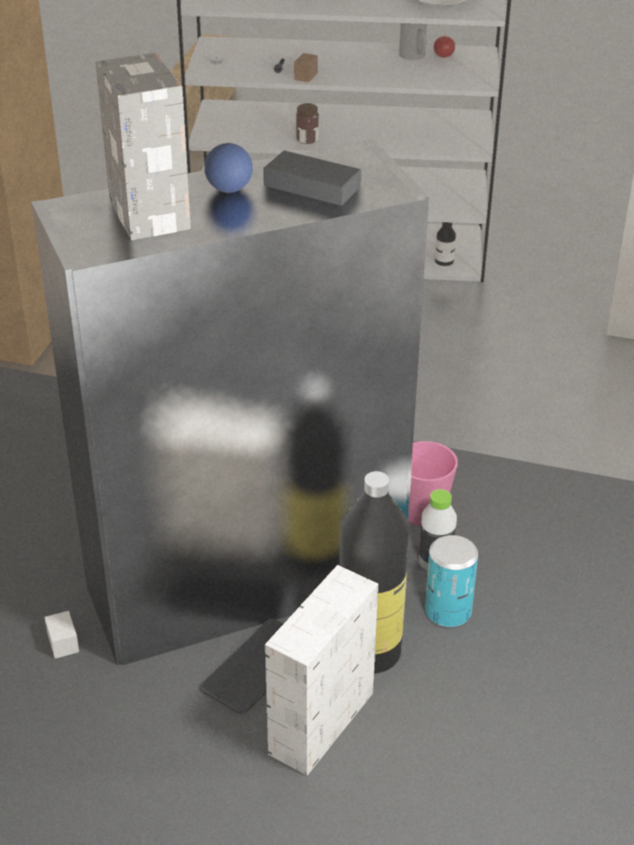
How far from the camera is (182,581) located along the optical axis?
1779 millimetres

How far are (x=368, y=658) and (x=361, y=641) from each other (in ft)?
0.184

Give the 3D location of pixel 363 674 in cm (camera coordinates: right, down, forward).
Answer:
(6.0, 32.6, 173.7)

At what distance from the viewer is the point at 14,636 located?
1.870m

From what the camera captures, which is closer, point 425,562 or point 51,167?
point 425,562

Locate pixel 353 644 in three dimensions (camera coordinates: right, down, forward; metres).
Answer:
(0.046, 0.276, 1.667)

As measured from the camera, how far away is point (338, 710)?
5.594 feet

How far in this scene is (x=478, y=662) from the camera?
183.8 centimetres

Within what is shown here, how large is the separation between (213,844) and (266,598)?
1.206 ft

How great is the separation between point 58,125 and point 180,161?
132.04 inches

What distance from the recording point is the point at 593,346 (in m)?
3.613

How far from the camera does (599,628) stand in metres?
1.888

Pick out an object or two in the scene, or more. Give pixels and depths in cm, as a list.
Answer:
- bottle (379, 561): 168.9 cm

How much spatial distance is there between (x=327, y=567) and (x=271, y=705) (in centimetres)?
27.7

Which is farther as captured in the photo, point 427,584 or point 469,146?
point 469,146

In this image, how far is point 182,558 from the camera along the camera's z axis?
175.4cm

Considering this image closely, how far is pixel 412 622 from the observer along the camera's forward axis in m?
1.895

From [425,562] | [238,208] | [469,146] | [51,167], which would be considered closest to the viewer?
[238,208]
